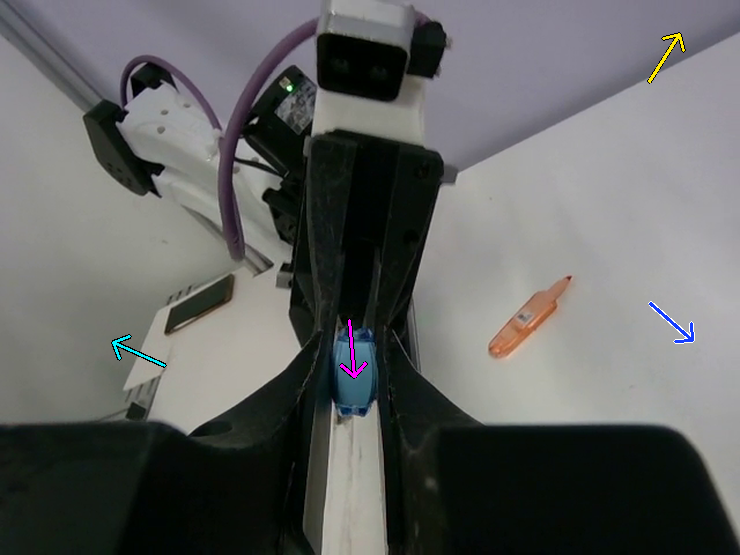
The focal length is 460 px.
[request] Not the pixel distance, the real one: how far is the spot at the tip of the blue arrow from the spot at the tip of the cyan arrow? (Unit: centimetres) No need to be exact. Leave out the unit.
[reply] 117
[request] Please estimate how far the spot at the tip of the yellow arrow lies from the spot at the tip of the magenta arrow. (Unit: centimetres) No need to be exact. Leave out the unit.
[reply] 72
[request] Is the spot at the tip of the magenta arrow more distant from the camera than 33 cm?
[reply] nope
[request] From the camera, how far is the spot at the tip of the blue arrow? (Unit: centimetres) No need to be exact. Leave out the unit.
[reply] 38
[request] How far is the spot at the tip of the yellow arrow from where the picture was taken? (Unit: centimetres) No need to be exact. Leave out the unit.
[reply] 60
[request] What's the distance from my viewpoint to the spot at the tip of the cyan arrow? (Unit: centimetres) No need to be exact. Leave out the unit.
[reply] 111
